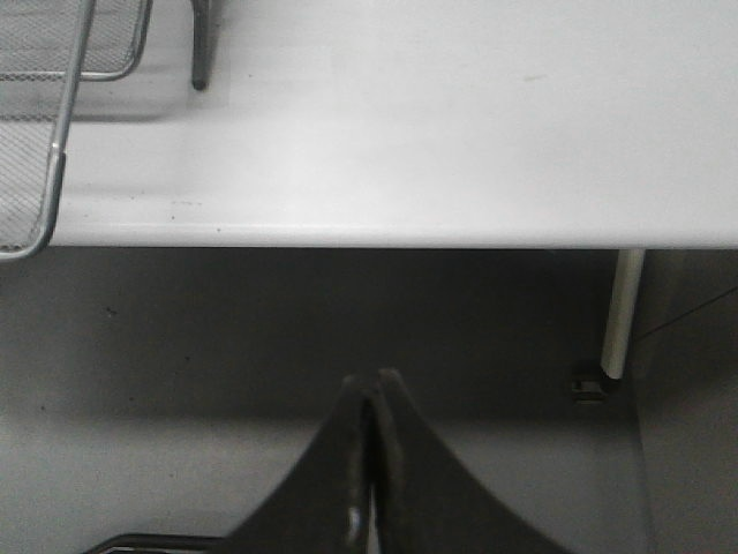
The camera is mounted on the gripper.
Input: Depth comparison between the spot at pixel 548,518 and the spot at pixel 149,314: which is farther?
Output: the spot at pixel 149,314
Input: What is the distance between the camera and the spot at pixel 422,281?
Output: 1.193m
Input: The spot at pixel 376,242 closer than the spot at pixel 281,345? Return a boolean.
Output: true
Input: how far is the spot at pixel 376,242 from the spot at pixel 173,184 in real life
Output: 0.146m
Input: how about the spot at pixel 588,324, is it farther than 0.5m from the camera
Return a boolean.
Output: true
